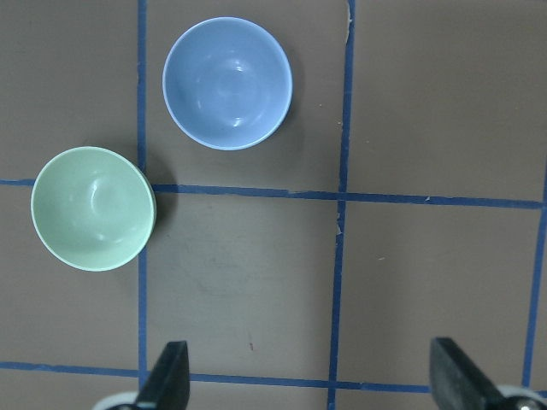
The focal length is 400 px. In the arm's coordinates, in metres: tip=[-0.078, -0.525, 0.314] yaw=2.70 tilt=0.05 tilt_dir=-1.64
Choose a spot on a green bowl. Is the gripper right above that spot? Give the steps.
Green bowl: at (91, 200)
Going straight down, the gripper lands at: (293, 237)
Gap right in the picture ≈ -0.239 m
Gap up in the picture ≈ 0.051 m
Picture right, in the arm's axes = (cos(yaw), sin(yaw)) = (cos(2.70), sin(2.70)) = (-0.904, 0.427)
Picture up, in the arm's axes = (-sin(yaw), cos(yaw)) = (-0.427, -0.904)
Move = gap right × picture right + gap up × picture up = -0.239 × (-0.904, 0.427) + 0.051 × (-0.427, -0.904) = (0.194, -0.148) m
Goal = tip + move = (-0.078, -0.525) + (0.194, -0.148) = (0.116, -0.673) m
Length of the move = √(0.194² + (-0.148)²) = 0.244 m
Lined up (within 0.02 m)? 0.244 ≥ 0.02, so no
